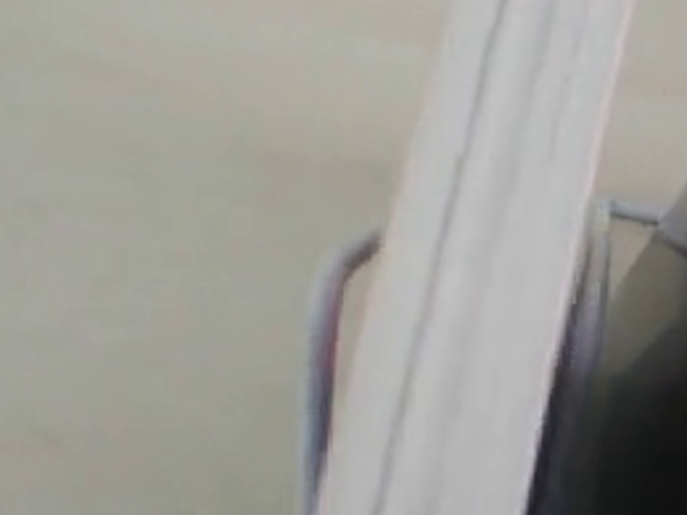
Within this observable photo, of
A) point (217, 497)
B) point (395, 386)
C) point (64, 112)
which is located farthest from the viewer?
point (64, 112)

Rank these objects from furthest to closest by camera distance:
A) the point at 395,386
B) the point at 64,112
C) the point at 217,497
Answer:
the point at 64,112 → the point at 217,497 → the point at 395,386

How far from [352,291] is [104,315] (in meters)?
0.063

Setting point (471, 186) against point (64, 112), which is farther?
point (64, 112)

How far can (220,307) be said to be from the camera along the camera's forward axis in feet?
1.080

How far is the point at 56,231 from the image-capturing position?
0.341 metres

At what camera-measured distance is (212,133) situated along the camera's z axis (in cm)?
34.7

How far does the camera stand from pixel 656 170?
33.4 centimetres

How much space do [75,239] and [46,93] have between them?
43mm

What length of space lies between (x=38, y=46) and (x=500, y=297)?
278 mm

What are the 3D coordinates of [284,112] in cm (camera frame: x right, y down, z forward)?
(-1.6, -3.8, 34.7)

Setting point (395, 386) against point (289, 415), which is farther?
point (289, 415)

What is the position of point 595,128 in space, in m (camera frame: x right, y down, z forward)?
(0.022, -0.011, 0.112)

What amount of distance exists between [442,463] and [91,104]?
10.60 inches

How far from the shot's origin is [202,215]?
13.33 inches

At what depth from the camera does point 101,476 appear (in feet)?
1.038

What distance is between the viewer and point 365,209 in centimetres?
33.5

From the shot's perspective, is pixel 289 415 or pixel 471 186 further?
pixel 289 415

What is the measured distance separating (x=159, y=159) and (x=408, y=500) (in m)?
0.255

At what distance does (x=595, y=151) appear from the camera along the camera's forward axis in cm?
11.2

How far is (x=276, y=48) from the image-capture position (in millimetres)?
354

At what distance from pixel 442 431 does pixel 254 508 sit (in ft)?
0.708

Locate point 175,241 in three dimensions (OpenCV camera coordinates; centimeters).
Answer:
(-4.3, -0.4, 33.7)
